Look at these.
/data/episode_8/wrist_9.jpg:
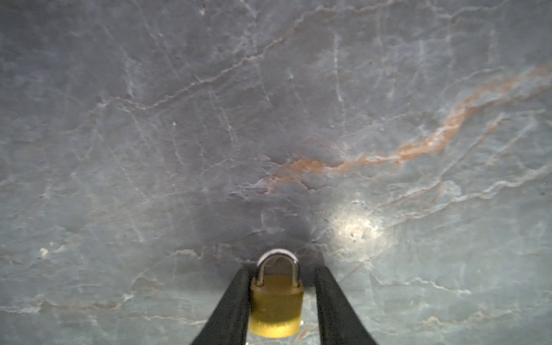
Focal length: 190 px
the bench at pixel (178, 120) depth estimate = 79 millimeters
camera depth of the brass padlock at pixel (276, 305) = 84 millimeters
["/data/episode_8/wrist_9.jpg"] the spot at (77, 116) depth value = 79 millimeters
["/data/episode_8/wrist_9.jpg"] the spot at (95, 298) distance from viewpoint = 102 millimeters
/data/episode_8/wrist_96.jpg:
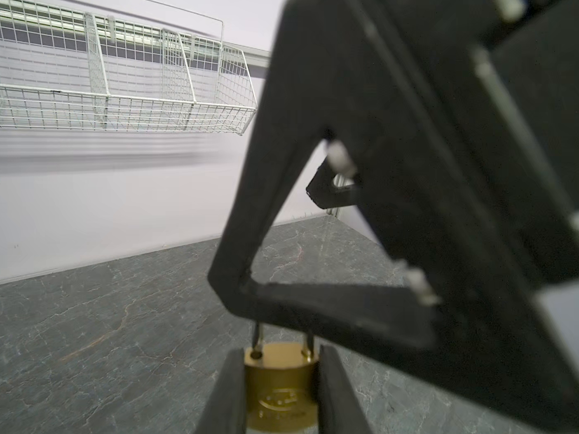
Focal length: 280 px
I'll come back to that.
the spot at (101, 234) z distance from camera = 536 millimeters
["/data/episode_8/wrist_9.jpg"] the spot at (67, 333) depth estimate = 108 millimeters
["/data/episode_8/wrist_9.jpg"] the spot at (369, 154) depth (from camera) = 82 millimeters
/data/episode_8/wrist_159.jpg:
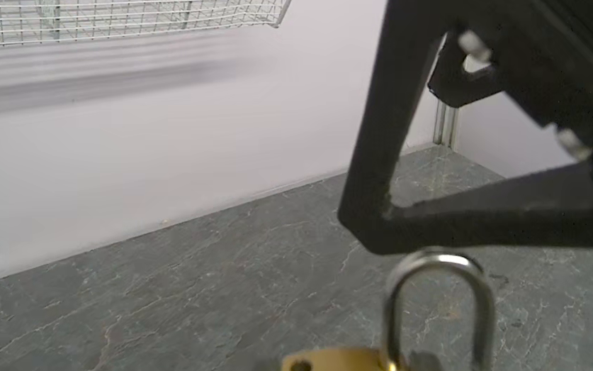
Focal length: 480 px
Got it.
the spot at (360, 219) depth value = 117 millimeters
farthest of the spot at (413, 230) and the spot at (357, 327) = the spot at (357, 327)
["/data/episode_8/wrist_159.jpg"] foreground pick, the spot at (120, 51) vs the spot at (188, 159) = the spot at (120, 51)
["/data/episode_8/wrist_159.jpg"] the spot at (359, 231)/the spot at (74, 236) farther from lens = the spot at (74, 236)
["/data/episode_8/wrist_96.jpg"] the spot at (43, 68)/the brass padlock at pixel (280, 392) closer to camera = the brass padlock at pixel (280, 392)
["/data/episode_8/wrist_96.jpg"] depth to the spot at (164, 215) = 604 millimeters
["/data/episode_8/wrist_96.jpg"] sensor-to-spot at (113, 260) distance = 532 millimeters
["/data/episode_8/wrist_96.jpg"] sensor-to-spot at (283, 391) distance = 75 millimeters
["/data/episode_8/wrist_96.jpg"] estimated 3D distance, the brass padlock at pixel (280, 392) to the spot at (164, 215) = 599 millimeters
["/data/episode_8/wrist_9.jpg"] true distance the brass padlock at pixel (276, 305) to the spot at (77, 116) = 111 millimeters
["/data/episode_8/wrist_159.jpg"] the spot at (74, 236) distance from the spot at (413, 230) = 597 millimeters
